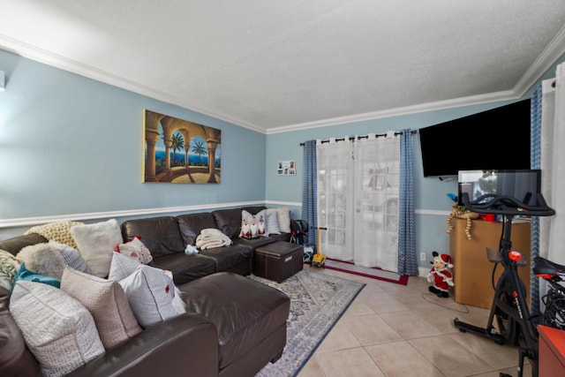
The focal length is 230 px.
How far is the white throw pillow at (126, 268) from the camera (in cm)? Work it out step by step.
Endpoints: (112, 255), (141, 264)
True span ≈ 17.9 cm
Apparent span = √((141 - 112)² + (264 - 255)²) = 30 px
Depth = focal length · true span / apparent span = 230 · 17.9 / 30 = 137.2 cm
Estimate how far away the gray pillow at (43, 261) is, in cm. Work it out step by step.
Endpoints: (19, 251), (65, 265)
True span ≈ 29.4 cm
Apparent span = √((65 - 19)² + (265 - 251)²) = 48 px
Depth = focal length · true span / apparent span = 230 · 29.4 / 48 = 140.9 cm
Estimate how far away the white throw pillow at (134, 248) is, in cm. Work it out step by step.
Endpoints: (117, 245), (151, 261)
True span ≈ 38.9 cm
Apparent span = √((151 - 117)² + (261 - 245)²) = 38 px
Depth = focal length · true span / apparent span = 230 · 38.9 / 38 = 235.4 cm
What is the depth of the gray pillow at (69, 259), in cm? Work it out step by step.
Endpoints: (48, 242), (91, 273)
True span ≈ 36.8 cm
Apparent span = √((91 - 48)² + (273 - 242)²) = 53 px
Depth = focal length · true span / apparent span = 230 · 36.8 / 53 = 159.7 cm
